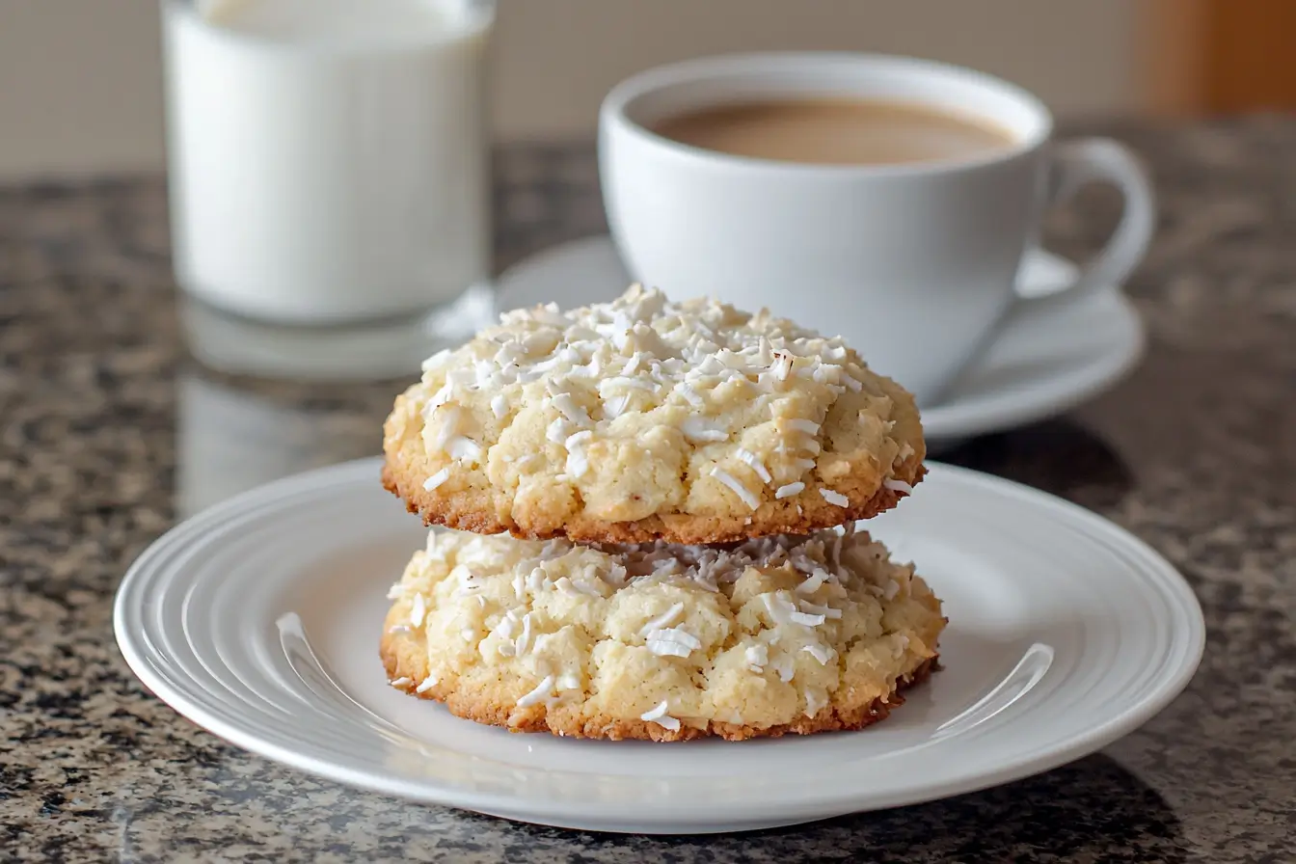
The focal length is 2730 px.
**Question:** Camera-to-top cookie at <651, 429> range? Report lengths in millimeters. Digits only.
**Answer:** 404

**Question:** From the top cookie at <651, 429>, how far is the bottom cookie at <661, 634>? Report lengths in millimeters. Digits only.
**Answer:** 31

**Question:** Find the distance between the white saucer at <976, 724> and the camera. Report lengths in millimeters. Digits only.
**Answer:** 408

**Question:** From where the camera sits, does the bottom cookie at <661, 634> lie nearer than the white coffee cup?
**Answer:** Yes

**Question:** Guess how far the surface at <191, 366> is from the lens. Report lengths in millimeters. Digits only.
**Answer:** 622

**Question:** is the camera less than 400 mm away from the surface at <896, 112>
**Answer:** No

